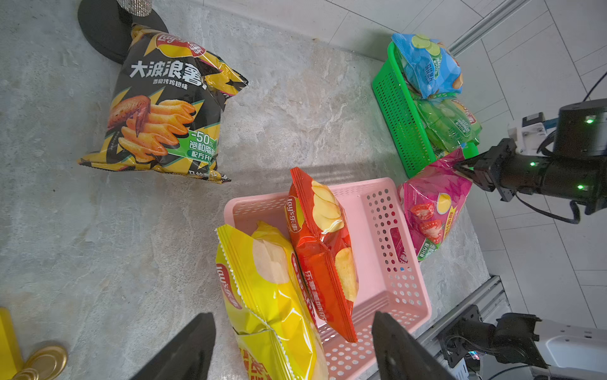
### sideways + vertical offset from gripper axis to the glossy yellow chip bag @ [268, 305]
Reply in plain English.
The alignment correction needed for the glossy yellow chip bag @ [268, 305] in the gripper's own frame is 0.8 inches left and 2.0 inches down.

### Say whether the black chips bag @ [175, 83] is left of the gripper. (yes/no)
yes

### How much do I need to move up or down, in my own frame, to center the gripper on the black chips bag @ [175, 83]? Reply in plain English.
For the arm to point straight at the black chips bag @ [175, 83], its up/down shift in the gripper's own frame is 3.5 inches up.

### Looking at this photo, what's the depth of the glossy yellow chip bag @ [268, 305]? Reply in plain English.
The distance between the lens and the glossy yellow chip bag @ [268, 305] is 6.3 inches.

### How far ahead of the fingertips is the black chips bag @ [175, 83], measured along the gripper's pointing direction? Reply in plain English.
For the fingertips to be even with the black chips bag @ [175, 83], the arm must advance 9.0 inches.

